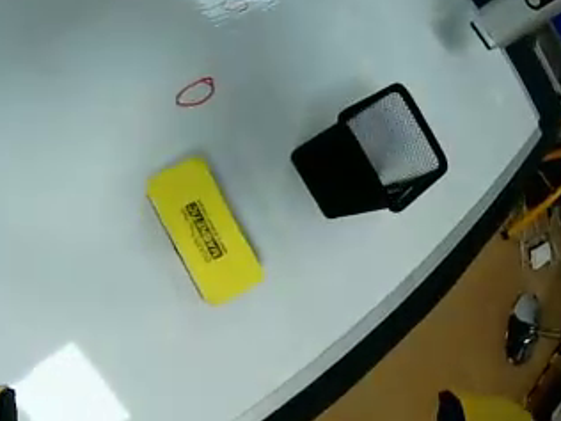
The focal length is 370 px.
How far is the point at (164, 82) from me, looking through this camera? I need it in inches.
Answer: The distance from the camera to the point at (164, 82) is 12.0 in.
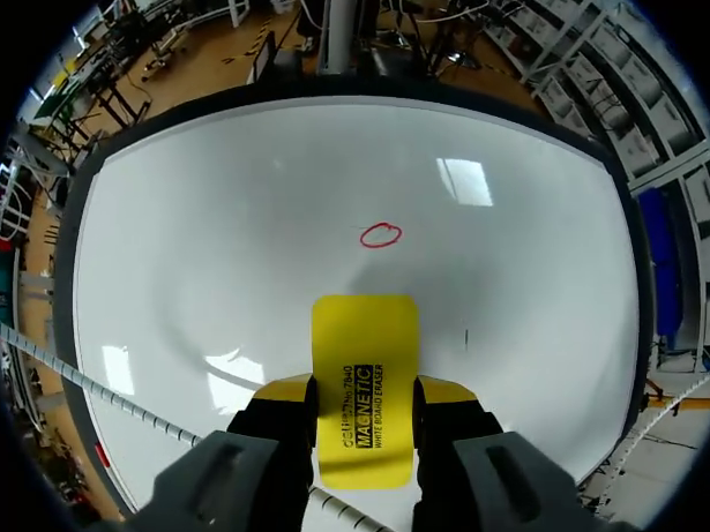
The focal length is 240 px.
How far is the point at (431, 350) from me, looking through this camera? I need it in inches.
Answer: The distance from the camera to the point at (431, 350) is 6.7 in.
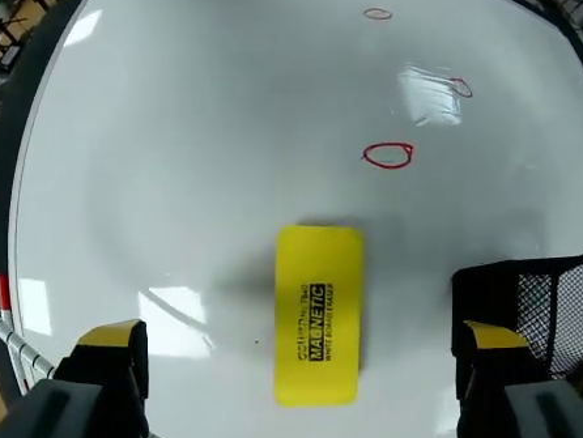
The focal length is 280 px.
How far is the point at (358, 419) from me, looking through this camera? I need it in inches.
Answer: The distance from the camera to the point at (358, 419) is 6.3 in.
